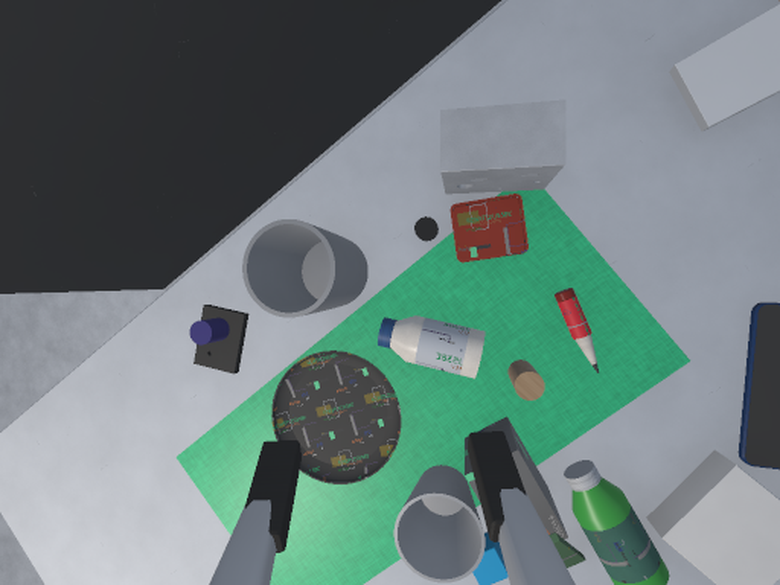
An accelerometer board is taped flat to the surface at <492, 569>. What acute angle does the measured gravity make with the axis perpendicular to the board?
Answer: 1°
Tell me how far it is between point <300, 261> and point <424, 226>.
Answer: 5.5 inches
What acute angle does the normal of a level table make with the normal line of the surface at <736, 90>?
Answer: 12°
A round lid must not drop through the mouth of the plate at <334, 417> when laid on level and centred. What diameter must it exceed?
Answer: 5.6 inches
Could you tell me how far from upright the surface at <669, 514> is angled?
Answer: 0°
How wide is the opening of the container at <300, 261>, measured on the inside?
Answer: 2.9 inches
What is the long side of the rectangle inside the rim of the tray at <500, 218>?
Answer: 2.6 inches
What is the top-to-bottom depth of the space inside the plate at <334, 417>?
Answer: 0.4 inches
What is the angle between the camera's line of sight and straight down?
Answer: 10°
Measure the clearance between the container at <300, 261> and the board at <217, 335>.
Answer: 2.9 inches
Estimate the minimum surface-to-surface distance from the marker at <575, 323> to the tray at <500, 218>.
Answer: 2.0 inches
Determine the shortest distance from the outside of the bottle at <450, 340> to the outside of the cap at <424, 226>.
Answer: 3.1 inches
